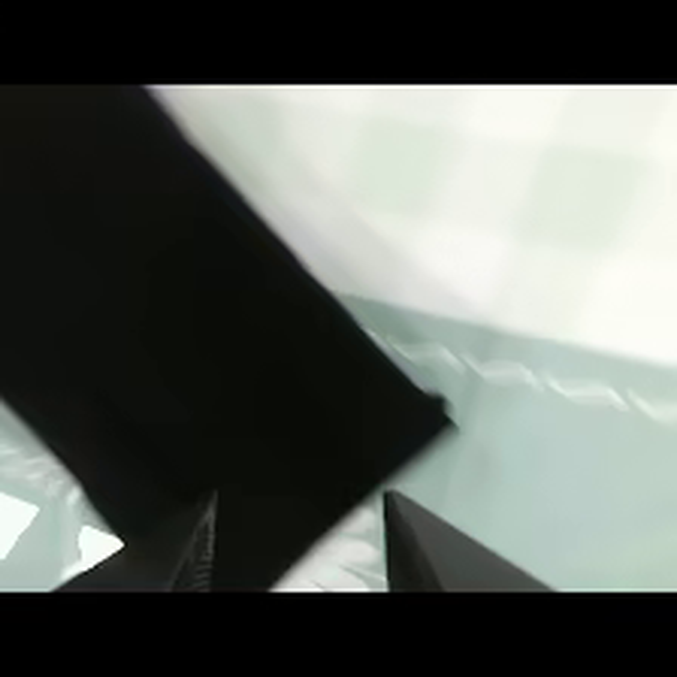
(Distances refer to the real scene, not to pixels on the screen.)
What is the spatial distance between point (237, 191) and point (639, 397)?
202 millimetres

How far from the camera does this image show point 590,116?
0.896 feet

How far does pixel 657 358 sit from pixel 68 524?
335 mm

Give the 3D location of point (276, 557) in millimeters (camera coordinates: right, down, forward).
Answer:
(-9, 95, 360)

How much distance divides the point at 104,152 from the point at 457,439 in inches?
8.62

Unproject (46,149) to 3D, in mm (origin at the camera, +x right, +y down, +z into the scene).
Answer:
(-122, -112, 342)

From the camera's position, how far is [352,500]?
345 mm

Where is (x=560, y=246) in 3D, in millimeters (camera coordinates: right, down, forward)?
(111, -54, 287)

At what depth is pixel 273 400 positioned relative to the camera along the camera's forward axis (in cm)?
34.3

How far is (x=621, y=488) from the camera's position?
298 mm

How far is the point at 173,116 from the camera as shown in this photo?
0.338m

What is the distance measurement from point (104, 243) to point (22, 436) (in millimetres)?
149

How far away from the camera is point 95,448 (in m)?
0.372

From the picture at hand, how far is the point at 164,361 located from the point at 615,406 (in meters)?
0.210

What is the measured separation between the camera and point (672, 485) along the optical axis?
29.0 cm

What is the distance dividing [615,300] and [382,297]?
9.8 cm

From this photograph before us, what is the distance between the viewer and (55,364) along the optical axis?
0.362 m

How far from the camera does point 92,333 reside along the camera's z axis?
0.354 metres
